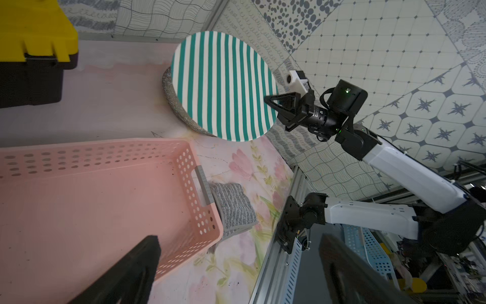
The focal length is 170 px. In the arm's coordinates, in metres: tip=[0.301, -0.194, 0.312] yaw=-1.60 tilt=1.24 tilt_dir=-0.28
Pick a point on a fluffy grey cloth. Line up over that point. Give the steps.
Fluffy grey cloth: at (237, 212)
Where the gripper would land: (134, 280)
Error right in the picture ~ 0.185 m
Error up in the picture ~ 0.134 m
Picture right, in the arm's axes = (cos(yaw), sin(yaw)) = (cos(-1.60), sin(-1.60)) = (-0.029, -1.000)
Picture up, in the arm's axes = (-sin(yaw), cos(yaw)) = (1.000, -0.029)
Move = error right * picture right + error up * picture up = 0.185 * (-0.029, -1.000) + 0.134 * (1.000, -0.029) = (0.129, -0.189) m
New position = tip + move = (0.301, -0.194) + (0.129, -0.189) = (0.430, -0.383) m
Length of the move = sqrt(0.129**2 + (-0.189)**2) = 0.229 m
Lined up already (within 0.02 m)? 0.229 >= 0.02, so no
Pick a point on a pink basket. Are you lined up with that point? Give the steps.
Pink basket: at (86, 196)
Where the gripper would land: (134, 280)
Error right in the picture ~ -0.113 m
Error up in the picture ~ 0.104 m
Picture right, in the arm's axes = (cos(yaw), sin(yaw)) = (cos(-1.60), sin(-1.60)) = (-0.029, -1.000)
Picture up, in the arm's axes = (-sin(yaw), cos(yaw)) = (1.000, -0.029)
Move = error right * picture right + error up * picture up = -0.113 * (-0.029, -1.000) + 0.104 * (1.000, -0.029) = (0.107, 0.110) m
New position = tip + move = (0.301, -0.194) + (0.107, 0.110) = (0.408, -0.084) m
Length of the move = sqrt(0.107**2 + 0.110**2) = 0.153 m
Lined up (within 0.02 m)? 0.153 >= 0.02, so no
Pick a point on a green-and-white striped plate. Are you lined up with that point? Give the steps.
Green-and-white striped plate: at (223, 79)
Where the gripper would land: (134, 280)
Error right in the picture ~ 0.028 m
Error up in the picture ~ 0.324 m
Picture right, in the arm's axes = (cos(yaw), sin(yaw)) = (cos(-1.60), sin(-1.60)) = (-0.029, -1.000)
Picture up, in the arm's axes = (-sin(yaw), cos(yaw)) = (1.000, -0.029)
Move = error right * picture right + error up * picture up = 0.028 * (-0.029, -1.000) + 0.324 * (1.000, -0.029) = (0.323, -0.037) m
New position = tip + move = (0.301, -0.194) + (0.323, -0.037) = (0.624, -0.231) m
Length of the move = sqrt(0.323**2 + (-0.037)**2) = 0.325 m
Lined up (within 0.02 m)? 0.325 >= 0.02, so no
